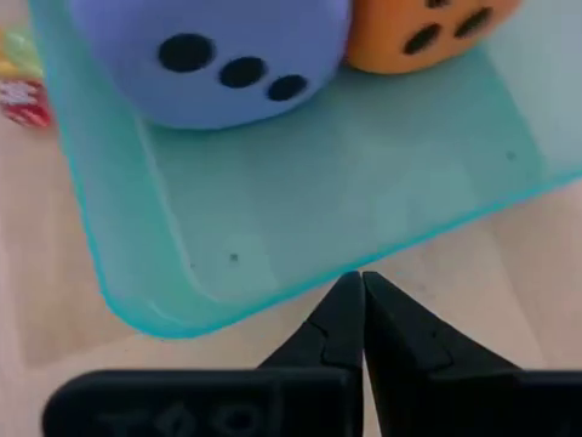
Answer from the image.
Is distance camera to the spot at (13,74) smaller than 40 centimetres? Yes.
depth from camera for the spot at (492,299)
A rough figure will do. Depth: 16 centimetres.
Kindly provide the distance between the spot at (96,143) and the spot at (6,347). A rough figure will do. Looks like 8 centimetres.
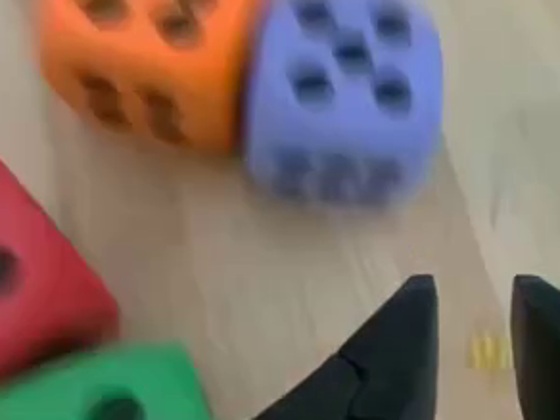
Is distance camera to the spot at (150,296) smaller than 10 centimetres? No.
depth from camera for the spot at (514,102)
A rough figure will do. Depth: 34 centimetres.
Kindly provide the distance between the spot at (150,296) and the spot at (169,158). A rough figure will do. Looks like 7 centimetres.
